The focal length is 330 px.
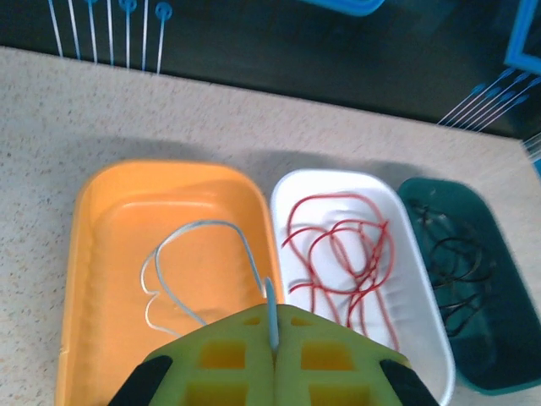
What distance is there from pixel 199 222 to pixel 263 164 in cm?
12.0

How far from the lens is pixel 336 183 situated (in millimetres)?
384

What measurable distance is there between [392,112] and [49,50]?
0.51 m

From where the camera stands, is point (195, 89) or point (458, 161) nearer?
point (195, 89)

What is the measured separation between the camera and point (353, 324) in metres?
0.36

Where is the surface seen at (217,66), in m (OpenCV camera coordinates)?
(-0.070, -0.181, 0.435)

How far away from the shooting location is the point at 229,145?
41.6 cm

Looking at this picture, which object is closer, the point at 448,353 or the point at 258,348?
the point at 258,348

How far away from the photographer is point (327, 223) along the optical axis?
0.41 meters

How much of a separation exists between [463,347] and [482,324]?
0.05 metres

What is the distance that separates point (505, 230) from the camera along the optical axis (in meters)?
0.54

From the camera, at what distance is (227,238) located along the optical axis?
13.91 inches

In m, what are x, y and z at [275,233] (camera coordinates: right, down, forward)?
(0.005, 0.028, 0.309)

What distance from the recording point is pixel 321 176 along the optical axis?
0.37m

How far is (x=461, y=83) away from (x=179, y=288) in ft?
1.72

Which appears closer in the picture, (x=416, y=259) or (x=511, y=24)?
(x=416, y=259)

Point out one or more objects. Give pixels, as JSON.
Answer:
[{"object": "pale cable", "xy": [207, 223]}]

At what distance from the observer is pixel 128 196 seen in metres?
0.32
